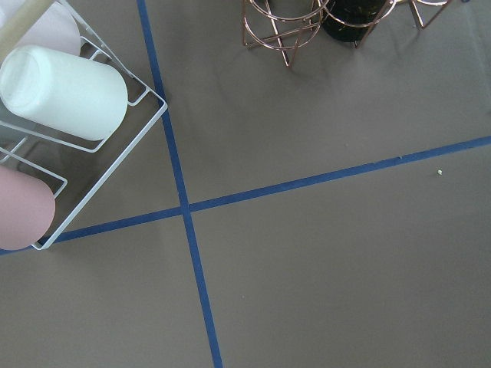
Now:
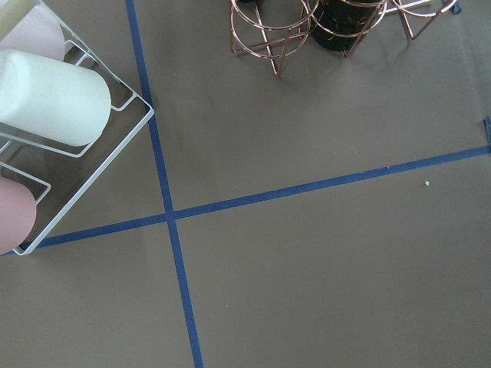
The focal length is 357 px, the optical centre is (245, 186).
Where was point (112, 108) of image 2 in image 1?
[127, 103]
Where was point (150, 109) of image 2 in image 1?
[164, 103]
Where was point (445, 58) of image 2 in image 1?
[456, 47]
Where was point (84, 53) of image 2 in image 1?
[97, 49]
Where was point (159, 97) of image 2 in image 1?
[172, 91]
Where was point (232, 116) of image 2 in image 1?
[245, 109]
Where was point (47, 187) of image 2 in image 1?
[63, 182]
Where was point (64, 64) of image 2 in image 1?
[81, 58]
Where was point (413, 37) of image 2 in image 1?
[423, 26]
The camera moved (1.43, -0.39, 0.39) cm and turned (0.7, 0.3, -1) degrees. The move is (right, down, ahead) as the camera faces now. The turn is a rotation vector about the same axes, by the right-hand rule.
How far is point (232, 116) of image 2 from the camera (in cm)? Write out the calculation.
Match in image 1: (245, 109)
Lens distortion: small
Corrected for the turn = (245, 109) rotated by (-0.7, -0.3, 1) degrees = (244, 114)
Shift in x = 244 - 232 = 12 px
Pixels from centre = 244 - 245 = -1 px
Depth = (focal length * move right - pixels from centre * move ahead) / shift = (357 * 1.43 - (-1) * 0.39) / 12 = (510.51 - (-0.39)) / 12 = 510.9 / 12 = 42.6 cm
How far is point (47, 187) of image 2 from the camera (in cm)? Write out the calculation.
Match in image 1: (63, 182)
Lens distortion: small
Corrected for the turn = (63, 182) rotated by (-0.7, -0.3, 1) degrees = (61, 183)
Shift in x = 61 - 47 = 14 px
Pixels from centre = 61 - 245 = -184 px
Depth = (focal length * move right - pixels from centre * move ahead) / shift = (357 * 1.43 - (-184) * 0.39) / 14 = (510.51 - (-71.76)) / 14 = 582.27 / 14 = 41.6 cm
